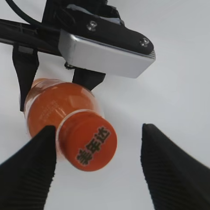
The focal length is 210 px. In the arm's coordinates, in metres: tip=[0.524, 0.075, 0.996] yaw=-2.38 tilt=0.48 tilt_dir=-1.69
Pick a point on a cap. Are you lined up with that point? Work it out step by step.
Cap: pixel (89, 140)
Where the gripper would land: (100, 141)
Gap right in the image ≈ -0.009 m
Gap up in the image ≈ 0.005 m
Image right, in the arm's axes = (cos(yaw), sin(yaw)) = (cos(-2.38), sin(-2.38)) = (-0.724, -0.690)
Image up, in the arm's axes = (-sin(yaw), cos(yaw)) = (0.690, -0.724)
Move = gap right × image right + gap up × image up = -0.009 × (-0.724, -0.690) + 0.005 × (0.690, -0.724) = (0.010, 0.003) m
New position = tip + move = (0.524, 0.075) + (0.010, 0.003) = (0.534, 0.078) m
Distance to move = √(0.010² + 0.003²) = 0.010 m
Lined up (within 0.02 m)? 0.010 < 0.02, so yes
